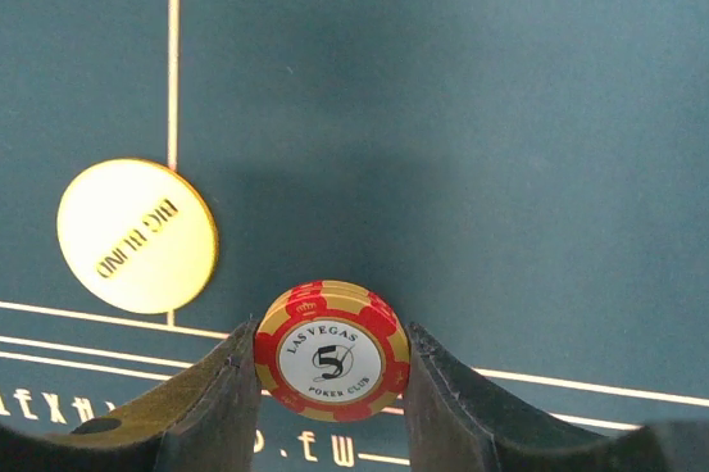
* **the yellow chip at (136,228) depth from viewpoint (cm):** 15.1
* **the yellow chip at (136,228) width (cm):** 4.9
